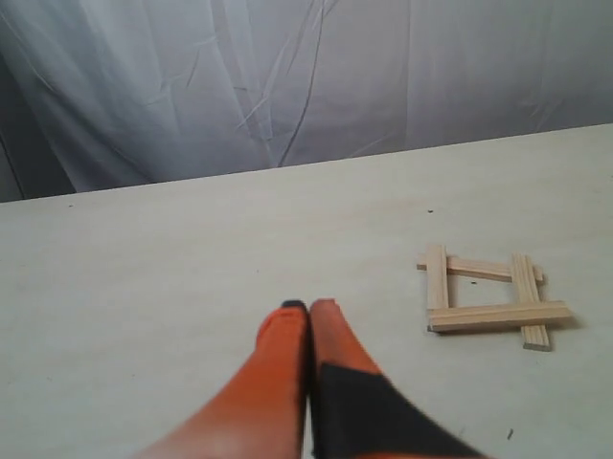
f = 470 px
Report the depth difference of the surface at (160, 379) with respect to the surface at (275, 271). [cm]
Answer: -11.5
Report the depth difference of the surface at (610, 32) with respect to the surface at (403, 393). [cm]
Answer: 50.7
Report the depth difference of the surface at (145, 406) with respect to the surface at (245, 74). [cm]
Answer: -44.8
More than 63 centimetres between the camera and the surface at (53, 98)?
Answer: Yes
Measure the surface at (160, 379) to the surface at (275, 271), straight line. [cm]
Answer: 15.5
